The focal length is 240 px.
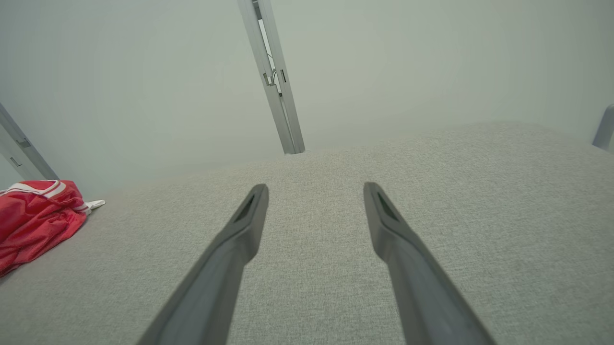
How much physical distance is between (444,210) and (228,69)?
0.674m

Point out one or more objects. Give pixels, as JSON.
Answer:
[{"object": "garment", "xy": [33, 221]}]

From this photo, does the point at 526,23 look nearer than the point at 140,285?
No

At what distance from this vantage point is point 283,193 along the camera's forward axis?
35.5 centimetres

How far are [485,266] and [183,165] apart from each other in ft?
2.993

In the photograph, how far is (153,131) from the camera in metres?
0.810

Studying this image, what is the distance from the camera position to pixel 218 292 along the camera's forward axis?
6.4 centimetres

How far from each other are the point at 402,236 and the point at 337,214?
0.215m

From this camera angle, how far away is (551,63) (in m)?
0.622

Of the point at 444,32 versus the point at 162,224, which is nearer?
the point at 162,224

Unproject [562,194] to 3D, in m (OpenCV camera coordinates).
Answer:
(0.283, 0.025, 0.251)

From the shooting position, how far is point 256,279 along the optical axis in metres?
0.238

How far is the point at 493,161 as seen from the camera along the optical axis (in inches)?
12.82

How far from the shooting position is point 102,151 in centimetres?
86.8

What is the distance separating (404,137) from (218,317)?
461mm

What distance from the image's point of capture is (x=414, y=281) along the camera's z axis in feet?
0.214

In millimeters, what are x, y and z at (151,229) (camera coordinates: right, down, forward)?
(-233, 86, 351)

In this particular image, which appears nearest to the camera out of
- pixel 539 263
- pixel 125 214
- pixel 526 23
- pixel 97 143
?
pixel 539 263
